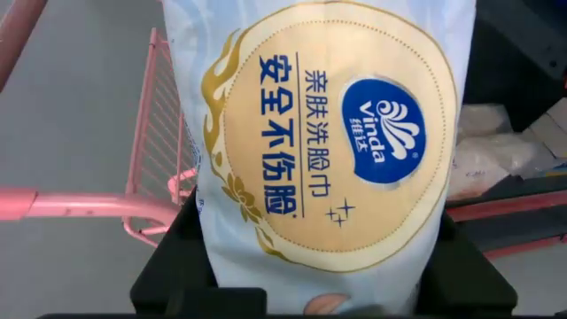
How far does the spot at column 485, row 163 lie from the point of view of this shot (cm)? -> ~53.6 centimetres
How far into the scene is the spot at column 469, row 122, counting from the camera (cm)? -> ~57.8 centimetres
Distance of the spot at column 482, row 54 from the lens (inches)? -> ~25.2 inches
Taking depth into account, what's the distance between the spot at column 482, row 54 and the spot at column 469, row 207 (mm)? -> ~343 millimetres
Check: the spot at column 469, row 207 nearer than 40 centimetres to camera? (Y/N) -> N
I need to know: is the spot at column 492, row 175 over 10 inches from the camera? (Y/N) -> Y
